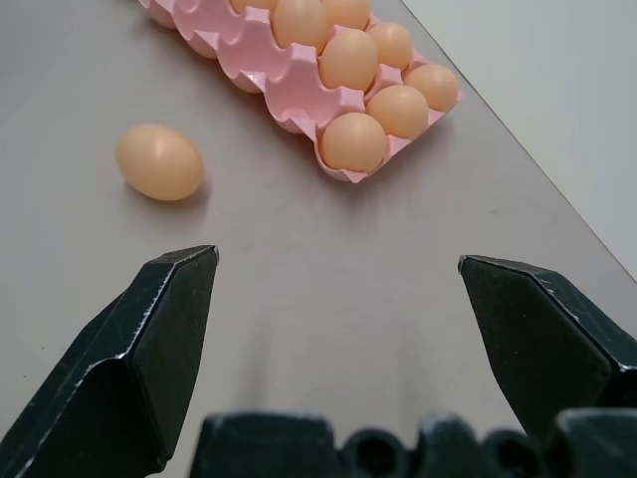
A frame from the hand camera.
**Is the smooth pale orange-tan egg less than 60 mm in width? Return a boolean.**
true

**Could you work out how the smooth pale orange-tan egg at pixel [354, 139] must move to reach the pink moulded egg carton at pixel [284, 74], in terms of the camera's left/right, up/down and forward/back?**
left: 43 mm, up: 49 mm and forward: 25 mm

